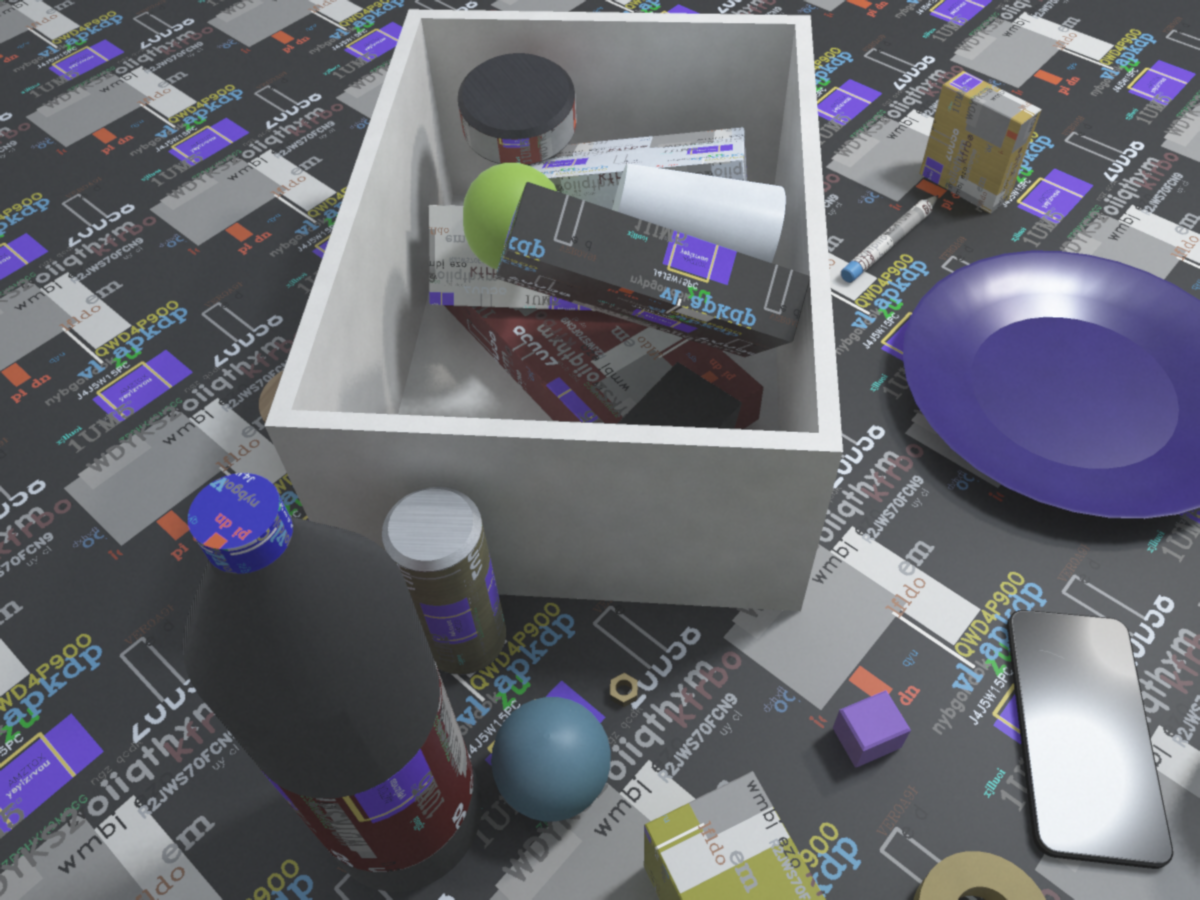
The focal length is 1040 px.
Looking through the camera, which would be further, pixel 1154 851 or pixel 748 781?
pixel 1154 851

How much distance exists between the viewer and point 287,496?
72.5 centimetres

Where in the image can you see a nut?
[621, 698]

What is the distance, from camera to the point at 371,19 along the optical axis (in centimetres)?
108.8

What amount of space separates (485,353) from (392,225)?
0.123 metres

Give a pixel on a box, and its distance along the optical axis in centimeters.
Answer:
(978,141), 84.4 centimeters

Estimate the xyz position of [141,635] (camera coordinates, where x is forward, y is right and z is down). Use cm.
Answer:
(66.3, -29.4, 11.9)

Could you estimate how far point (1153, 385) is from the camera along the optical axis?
29.73 inches

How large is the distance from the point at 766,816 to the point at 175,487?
0.469 m

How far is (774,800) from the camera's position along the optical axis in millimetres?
588

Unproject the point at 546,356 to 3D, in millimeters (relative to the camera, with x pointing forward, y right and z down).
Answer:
(741, -38, -67)

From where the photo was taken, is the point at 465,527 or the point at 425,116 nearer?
the point at 465,527

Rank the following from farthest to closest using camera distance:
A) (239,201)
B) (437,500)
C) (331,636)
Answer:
(239,201) → (437,500) → (331,636)

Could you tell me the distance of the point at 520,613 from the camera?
0.664 metres

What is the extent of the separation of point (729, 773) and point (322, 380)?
326mm

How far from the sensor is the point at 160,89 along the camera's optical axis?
1024 mm

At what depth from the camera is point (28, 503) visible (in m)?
0.728

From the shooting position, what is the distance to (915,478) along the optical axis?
0.717 m

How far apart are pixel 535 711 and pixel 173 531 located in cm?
31.0
